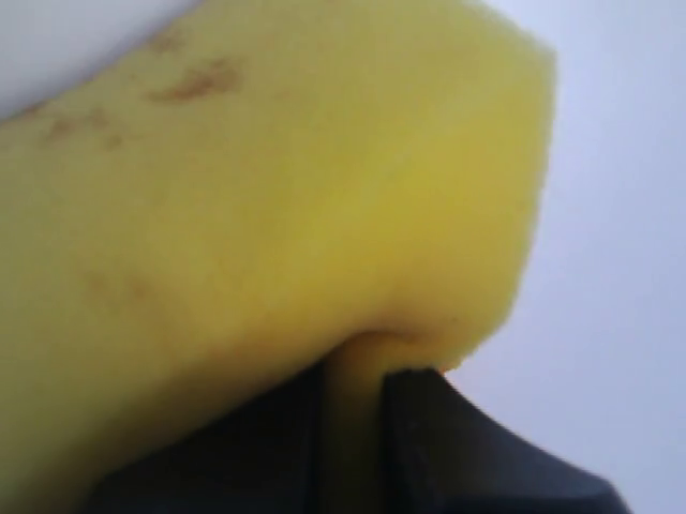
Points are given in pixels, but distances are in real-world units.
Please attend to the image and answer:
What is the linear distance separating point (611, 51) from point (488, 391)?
9.8 cm

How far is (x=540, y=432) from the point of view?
0.567 feet

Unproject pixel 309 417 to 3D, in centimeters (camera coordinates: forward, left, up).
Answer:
(7.5, 0.5, -2.6)

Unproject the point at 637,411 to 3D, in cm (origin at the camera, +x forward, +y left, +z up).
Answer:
(18.3, -10.1, -6.0)

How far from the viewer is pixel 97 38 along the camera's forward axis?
0.320 feet

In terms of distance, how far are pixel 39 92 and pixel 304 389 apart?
0.073 metres

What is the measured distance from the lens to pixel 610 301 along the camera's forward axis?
0.524 feet

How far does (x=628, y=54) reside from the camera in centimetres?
13.0

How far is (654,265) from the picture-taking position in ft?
0.522

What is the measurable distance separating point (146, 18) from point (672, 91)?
128 mm

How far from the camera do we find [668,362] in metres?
0.178

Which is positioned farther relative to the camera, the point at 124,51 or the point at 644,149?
the point at 644,149

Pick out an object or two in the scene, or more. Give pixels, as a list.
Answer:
- yellow sponge (269, 183)

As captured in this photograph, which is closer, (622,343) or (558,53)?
(558,53)

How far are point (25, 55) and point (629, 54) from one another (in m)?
0.132

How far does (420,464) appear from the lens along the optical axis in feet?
0.201

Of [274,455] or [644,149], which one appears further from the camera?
[644,149]

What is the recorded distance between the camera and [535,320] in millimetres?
154
